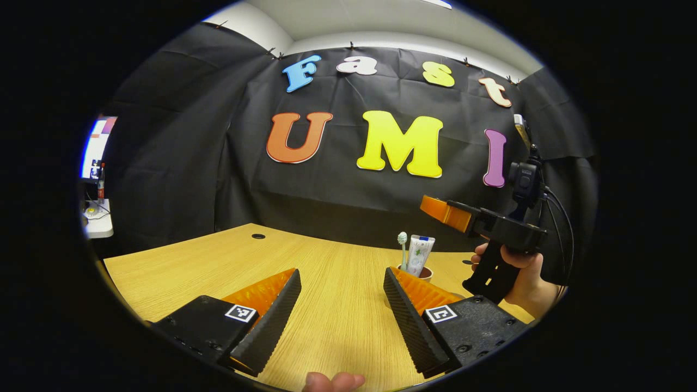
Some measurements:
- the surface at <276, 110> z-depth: 686 mm.
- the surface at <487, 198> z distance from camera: 598 mm.
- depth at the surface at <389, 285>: 127 mm.
